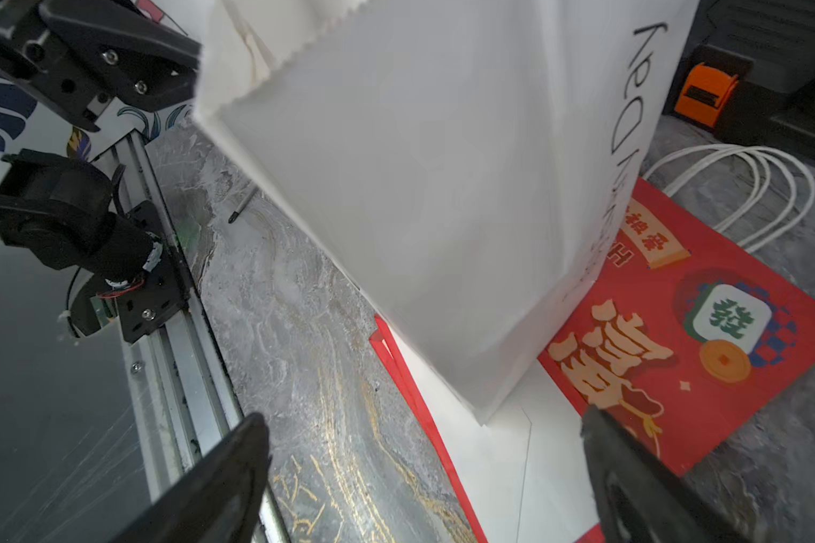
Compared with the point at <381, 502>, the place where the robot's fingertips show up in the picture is higher.
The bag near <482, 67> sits 9 cm from the gripper's fingertips.
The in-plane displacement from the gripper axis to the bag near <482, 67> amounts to 1 cm right and 8 cm up.
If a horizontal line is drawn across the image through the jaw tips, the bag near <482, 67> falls above it.
